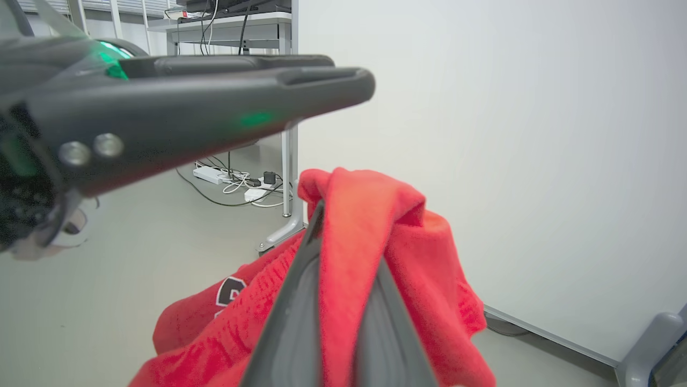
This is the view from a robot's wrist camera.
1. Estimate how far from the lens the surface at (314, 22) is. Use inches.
27.5 inches.
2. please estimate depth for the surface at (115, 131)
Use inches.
2.4 inches.
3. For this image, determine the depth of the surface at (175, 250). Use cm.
91.8 centimeters.
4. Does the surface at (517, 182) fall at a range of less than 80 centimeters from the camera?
Yes.
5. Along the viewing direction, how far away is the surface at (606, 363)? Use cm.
55.0 centimeters.
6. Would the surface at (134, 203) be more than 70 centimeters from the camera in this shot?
Yes.
